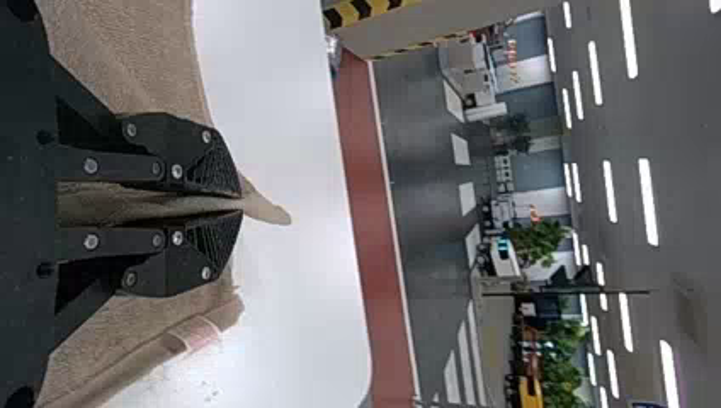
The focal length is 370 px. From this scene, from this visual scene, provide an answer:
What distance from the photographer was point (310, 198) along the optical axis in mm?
449

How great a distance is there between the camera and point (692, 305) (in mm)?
4284

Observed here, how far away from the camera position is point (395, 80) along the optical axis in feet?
12.917

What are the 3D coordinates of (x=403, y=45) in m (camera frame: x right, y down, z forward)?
(0.276, -1.151, 2.691)

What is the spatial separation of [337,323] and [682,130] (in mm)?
5038

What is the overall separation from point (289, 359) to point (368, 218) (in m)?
2.503

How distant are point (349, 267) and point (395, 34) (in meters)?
2.338

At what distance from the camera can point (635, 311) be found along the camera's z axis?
6687mm

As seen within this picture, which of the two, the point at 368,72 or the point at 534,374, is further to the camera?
the point at 534,374

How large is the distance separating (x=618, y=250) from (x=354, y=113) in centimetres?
722.3

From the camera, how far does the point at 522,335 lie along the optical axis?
12.130 meters

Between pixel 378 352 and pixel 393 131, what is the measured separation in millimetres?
2058

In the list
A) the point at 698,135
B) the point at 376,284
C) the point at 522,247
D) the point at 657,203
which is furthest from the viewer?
the point at 522,247

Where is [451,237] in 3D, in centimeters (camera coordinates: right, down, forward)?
(126.9, 51.6, 549.0)

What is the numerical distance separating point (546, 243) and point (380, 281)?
22.548 feet

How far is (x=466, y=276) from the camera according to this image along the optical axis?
6.099 metres

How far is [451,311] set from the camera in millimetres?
4850

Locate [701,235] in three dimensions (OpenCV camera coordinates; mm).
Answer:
(3556, 350, 3882)

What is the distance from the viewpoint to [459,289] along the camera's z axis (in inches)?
216.13

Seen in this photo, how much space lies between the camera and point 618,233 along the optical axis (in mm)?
7347

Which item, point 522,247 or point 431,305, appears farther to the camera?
point 522,247

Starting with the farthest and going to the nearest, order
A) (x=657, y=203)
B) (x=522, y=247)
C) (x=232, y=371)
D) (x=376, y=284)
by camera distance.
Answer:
(x=522, y=247) > (x=657, y=203) > (x=376, y=284) > (x=232, y=371)
